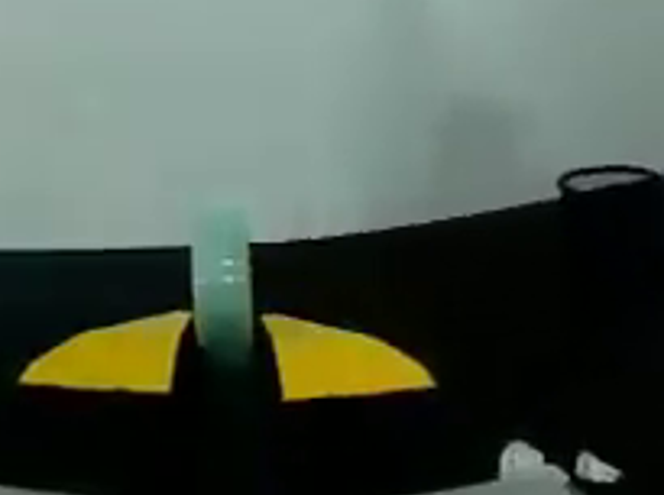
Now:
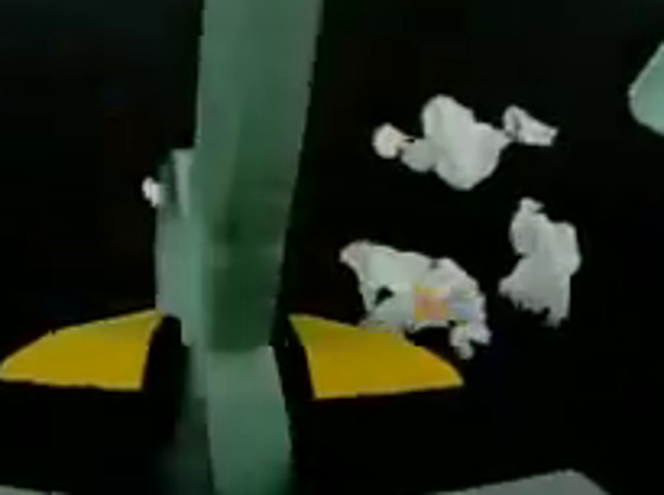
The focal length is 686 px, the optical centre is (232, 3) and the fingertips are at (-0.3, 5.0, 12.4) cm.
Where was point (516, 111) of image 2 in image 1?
[587, 455]
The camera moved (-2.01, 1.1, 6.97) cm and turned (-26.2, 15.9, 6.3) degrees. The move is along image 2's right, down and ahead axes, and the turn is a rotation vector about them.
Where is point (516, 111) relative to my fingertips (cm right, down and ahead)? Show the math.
Match in image 1: (587, 455)
Lens distortion: too large to triangulate
Depth by eye: about 28.2 cm
Right of the camera: about 12.5 cm
Down from the camera: about 4.8 cm
Offset = (right, down, depth) - fingertips = (12.5, 4.8, 28.2) - (-0.3, 5.0, 12.4) = (12.8, -0.2, 15.8) cm
Is that point where the fingertips would close? no
